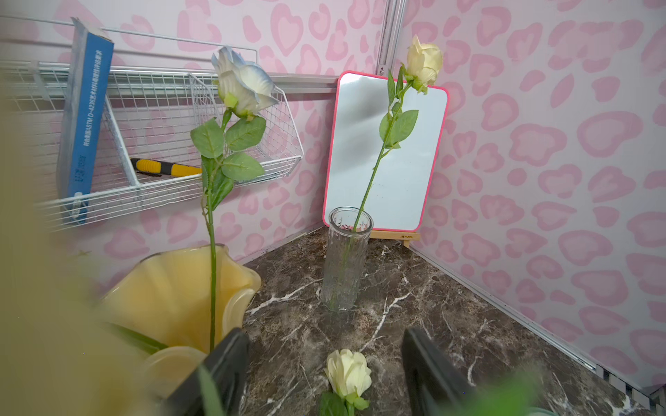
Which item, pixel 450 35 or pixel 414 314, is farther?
pixel 450 35

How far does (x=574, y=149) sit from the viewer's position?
0.437 metres

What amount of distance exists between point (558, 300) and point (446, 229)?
26.5 cm

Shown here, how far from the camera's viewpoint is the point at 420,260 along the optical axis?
24.52 inches

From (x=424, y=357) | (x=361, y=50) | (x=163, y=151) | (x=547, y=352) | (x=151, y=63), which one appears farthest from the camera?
(x=361, y=50)

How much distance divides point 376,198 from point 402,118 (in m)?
0.223

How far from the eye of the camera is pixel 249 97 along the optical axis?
0.252m

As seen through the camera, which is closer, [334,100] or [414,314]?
[414,314]

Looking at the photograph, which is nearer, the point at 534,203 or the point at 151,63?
the point at 151,63

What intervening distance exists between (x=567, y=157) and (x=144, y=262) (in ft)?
2.315

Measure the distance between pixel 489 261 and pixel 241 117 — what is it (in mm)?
661

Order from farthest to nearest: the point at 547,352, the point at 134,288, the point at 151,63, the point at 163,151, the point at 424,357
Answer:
the point at 547,352
the point at 163,151
the point at 151,63
the point at 134,288
the point at 424,357

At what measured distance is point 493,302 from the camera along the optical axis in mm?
532

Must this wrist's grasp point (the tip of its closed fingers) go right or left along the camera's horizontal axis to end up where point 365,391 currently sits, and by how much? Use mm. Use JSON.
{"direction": "right", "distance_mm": 65}

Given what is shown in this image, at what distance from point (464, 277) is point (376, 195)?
348 millimetres

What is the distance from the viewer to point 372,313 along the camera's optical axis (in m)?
0.484

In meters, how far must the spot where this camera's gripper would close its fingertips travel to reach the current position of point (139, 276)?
0.246

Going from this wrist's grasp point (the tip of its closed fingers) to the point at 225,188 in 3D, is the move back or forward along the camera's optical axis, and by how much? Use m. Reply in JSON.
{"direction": "forward", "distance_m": 0.191}

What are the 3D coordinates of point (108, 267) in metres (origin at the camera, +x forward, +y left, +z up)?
(0.397, 0.371, -0.096)

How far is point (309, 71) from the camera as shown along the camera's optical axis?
0.515 m

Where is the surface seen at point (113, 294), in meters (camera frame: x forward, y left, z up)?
(0.219, 0.199, -0.077)

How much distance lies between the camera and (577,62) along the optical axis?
0.407m

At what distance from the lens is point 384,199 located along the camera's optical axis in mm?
600

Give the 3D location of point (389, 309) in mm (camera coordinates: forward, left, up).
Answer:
(495, -136, -204)

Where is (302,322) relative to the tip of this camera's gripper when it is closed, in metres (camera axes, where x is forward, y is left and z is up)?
(0.361, 0.044, -0.161)

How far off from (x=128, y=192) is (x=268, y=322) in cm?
32.0

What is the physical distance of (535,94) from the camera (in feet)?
1.498
